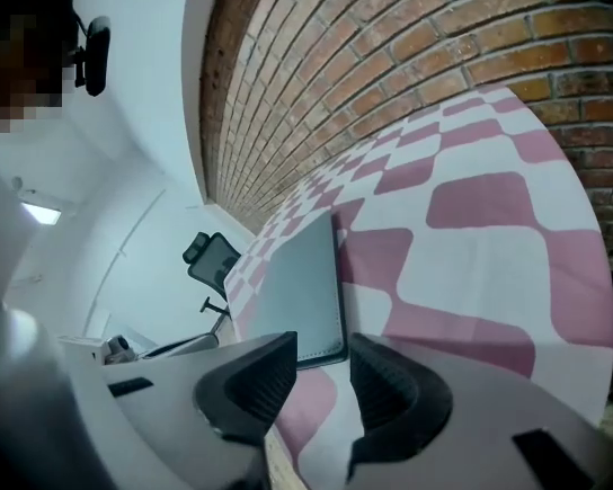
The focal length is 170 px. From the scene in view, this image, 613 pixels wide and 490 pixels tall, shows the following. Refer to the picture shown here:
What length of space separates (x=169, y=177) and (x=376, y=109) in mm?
3273

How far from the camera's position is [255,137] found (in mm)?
766

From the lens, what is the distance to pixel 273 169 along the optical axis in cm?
92.2

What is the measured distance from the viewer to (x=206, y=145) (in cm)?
111.4

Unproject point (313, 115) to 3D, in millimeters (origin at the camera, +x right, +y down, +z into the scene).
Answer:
(19, -438, 499)

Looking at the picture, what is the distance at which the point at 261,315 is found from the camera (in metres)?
0.21

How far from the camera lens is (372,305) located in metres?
0.12

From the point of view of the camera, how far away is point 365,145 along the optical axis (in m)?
0.43

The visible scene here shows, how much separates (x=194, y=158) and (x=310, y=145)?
1.06 metres

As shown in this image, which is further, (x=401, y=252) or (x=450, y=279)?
(x=401, y=252)

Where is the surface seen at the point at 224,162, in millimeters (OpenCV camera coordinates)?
(-640, -637, 1202)

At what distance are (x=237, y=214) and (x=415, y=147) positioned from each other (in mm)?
2555

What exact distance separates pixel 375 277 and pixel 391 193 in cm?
12.1

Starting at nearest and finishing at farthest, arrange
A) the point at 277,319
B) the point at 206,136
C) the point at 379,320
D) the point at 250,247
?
the point at 379,320
the point at 277,319
the point at 250,247
the point at 206,136

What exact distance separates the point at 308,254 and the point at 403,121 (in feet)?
1.42

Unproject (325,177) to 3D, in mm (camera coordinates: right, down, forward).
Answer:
(56, -209, 505)

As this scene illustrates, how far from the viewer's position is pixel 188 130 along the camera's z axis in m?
0.78

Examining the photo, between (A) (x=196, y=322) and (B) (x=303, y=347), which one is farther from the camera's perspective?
(A) (x=196, y=322)

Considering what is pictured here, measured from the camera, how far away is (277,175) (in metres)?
0.95

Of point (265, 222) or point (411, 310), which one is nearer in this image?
point (411, 310)

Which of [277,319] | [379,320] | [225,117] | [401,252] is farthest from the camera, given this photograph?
[225,117]

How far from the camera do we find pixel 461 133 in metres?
0.15

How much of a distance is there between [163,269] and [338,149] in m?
3.20
